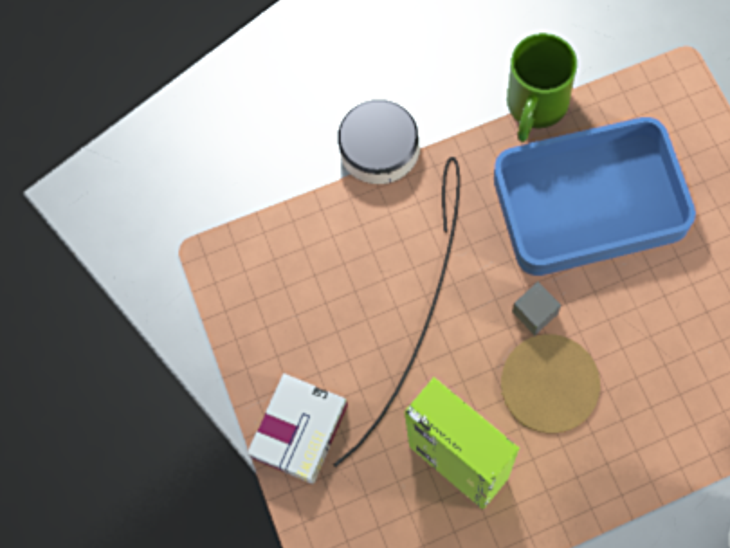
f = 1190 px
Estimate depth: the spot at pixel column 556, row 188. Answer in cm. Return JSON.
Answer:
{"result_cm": 121}
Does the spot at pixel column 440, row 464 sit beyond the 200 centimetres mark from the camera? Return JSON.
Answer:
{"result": false}
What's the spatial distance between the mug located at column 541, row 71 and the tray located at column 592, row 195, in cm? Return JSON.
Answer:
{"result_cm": 15}
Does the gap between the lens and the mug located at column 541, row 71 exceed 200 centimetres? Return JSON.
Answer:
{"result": false}
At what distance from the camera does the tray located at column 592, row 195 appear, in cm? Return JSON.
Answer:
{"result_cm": 121}
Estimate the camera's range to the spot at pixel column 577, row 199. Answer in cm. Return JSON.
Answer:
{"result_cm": 121}
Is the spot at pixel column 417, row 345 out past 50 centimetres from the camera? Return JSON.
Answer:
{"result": true}
